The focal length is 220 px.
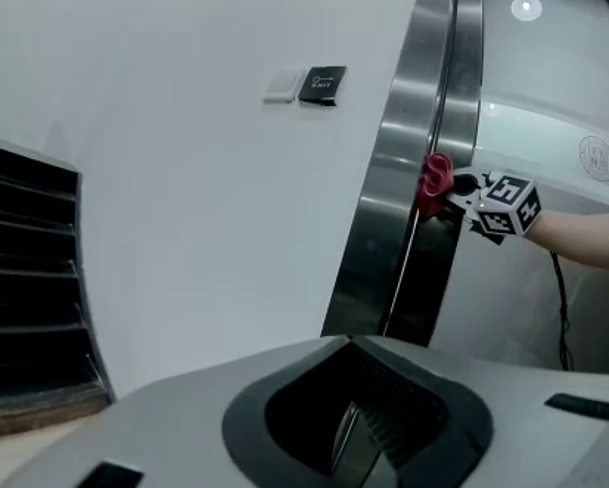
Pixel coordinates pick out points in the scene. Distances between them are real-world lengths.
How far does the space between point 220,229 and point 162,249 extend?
22.5 cm

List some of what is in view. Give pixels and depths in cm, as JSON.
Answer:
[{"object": "cloth", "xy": [435, 183], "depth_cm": 33.8}, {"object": "switch", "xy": [323, 83], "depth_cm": 37.2}]

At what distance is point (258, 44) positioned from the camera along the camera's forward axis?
1.611ft

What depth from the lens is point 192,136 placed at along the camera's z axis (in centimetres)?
56.1

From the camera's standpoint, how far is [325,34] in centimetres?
39.1

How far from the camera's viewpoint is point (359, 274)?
11.43 inches

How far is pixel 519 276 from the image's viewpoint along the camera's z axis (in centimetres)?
33.8

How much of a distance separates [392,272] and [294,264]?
16.3cm

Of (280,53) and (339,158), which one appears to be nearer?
(339,158)

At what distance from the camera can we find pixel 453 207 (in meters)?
0.344

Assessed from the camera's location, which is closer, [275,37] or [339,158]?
[339,158]

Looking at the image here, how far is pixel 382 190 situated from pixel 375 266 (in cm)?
10.2

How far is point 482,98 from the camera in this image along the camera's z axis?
37.5 cm

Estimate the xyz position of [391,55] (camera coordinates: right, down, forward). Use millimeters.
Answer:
(150, -358, 311)

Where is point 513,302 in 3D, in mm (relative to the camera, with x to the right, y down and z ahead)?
(431, 142, 342)

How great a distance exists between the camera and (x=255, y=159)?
0.437m

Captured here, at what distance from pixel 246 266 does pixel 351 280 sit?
0.209 metres

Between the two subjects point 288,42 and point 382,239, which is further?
point 288,42
